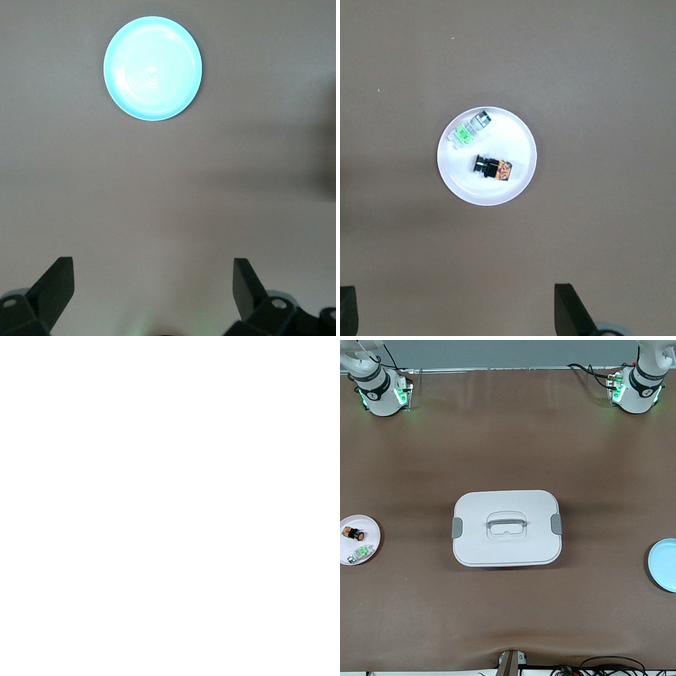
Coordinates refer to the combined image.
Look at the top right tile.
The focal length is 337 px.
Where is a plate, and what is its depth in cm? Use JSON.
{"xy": [512, 146], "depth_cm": 63.7}
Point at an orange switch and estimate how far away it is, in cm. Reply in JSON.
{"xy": [493, 168], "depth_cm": 62.1}
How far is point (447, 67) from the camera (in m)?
0.623
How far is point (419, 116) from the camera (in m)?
0.636
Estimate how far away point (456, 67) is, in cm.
62.2
